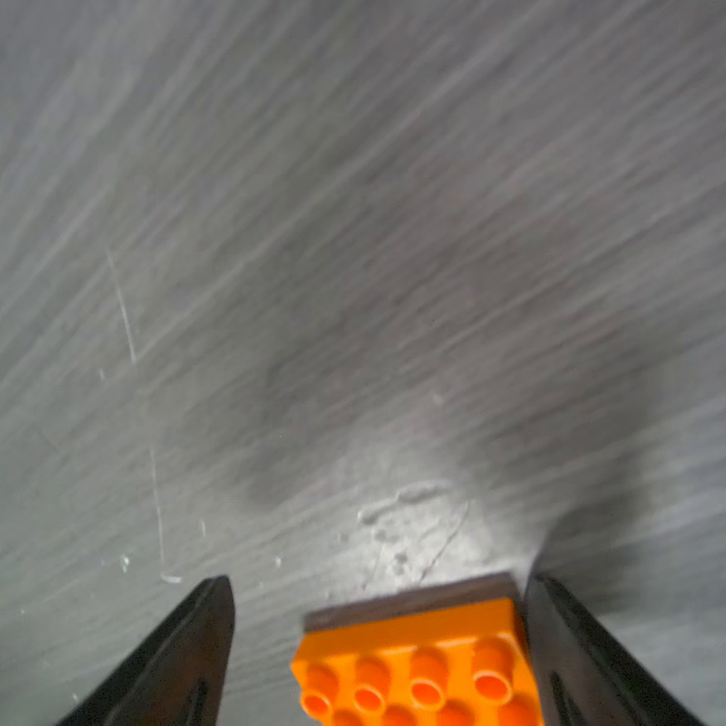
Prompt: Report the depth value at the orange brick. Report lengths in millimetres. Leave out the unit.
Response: 95

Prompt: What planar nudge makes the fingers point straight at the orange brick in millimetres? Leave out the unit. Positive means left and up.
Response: -8, -14

